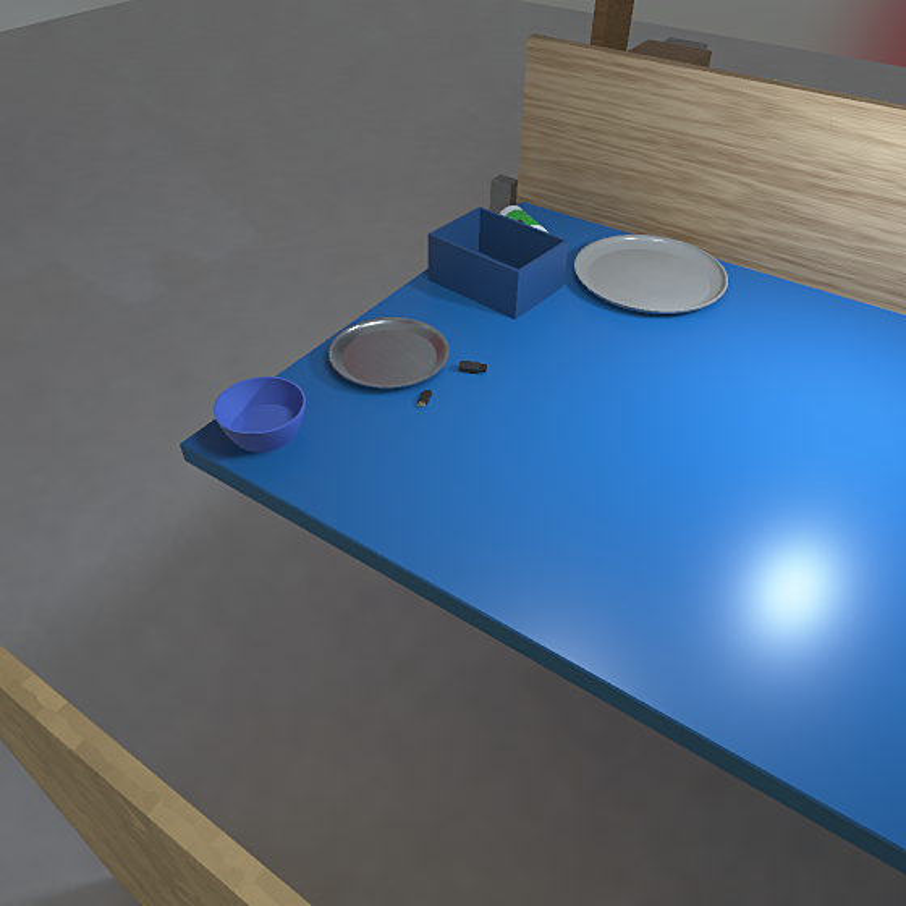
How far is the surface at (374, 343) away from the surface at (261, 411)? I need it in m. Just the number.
0.192
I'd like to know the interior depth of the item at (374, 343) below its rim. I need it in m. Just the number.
0.010
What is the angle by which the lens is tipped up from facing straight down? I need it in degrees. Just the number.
47
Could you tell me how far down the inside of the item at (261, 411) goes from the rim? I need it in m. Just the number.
0.032
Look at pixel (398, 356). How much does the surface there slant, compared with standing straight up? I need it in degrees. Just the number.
90
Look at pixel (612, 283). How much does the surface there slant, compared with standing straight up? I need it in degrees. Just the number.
90
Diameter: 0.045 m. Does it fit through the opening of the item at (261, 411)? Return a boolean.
True
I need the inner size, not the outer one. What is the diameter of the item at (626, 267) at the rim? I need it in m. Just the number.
0.218
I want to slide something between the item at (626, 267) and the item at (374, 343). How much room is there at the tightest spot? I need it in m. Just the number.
0.238
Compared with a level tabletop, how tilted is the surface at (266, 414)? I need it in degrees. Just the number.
0
